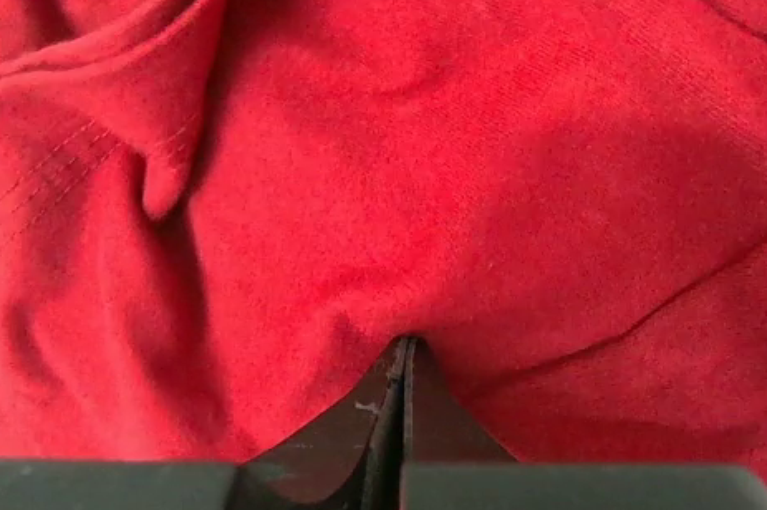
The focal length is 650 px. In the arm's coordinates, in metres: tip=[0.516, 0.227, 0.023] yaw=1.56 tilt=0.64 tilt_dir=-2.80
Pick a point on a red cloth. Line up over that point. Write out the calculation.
Red cloth: at (602, 136)
Spot straight below the gripper: (408, 355)
Offset right in the picture ≈ 0.040 m
Offset up in the picture ≈ 0.050 m
Picture right, in the arm's axes = (cos(yaw), sin(yaw)) = (cos(1.56), sin(1.56)) = (0.011, 1.000)
Picture up, in the arm's axes = (-sin(yaw), cos(yaw)) = (-1.000, 0.011)
Move = offset right × picture right + offset up × picture up = 0.040 × (0.011, 1.000) + 0.050 × (-1.000, 0.011) = (-0.050, 0.041) m
New position = tip + move = (0.516, 0.227) + (-0.050, 0.041) = (0.466, 0.268) m
Length of the move = √((-0.050)² + 0.041²) = 0.065 m
Lined up before the move (within 0.02 m)? 0.065 ≥ 0.02, so no
